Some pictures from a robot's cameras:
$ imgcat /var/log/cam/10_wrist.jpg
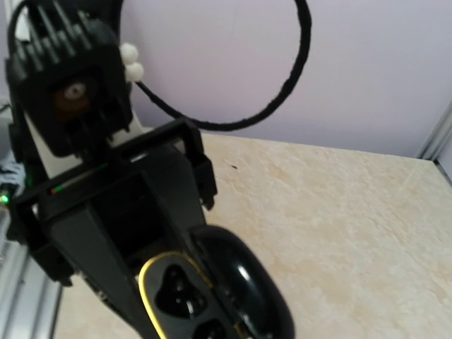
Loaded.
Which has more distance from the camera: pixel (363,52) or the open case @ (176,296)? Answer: Pixel (363,52)
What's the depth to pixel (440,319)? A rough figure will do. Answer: 43 centimetres
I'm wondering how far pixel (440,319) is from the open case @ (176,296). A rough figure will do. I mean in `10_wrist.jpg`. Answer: 48 centimetres
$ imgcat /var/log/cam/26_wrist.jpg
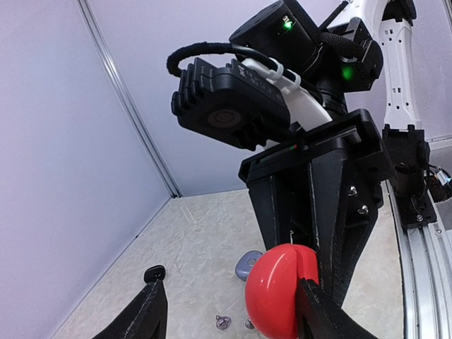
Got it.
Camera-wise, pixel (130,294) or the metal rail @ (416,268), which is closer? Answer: The metal rail @ (416,268)
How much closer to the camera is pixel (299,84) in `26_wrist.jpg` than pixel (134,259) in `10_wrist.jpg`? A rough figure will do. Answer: 6 centimetres
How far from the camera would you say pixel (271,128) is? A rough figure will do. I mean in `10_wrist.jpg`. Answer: 72 centimetres
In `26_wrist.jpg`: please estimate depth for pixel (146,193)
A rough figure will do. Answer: 86 centimetres
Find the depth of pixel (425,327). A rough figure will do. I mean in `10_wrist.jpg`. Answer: 42 centimetres
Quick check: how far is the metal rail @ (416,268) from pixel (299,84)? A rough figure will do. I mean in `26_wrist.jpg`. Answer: 35 centimetres
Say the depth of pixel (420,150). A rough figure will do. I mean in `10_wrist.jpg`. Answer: 81 centimetres
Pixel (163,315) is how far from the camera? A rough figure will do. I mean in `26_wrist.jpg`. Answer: 9 centimetres
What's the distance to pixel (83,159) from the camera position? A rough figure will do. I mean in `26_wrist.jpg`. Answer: 67 centimetres
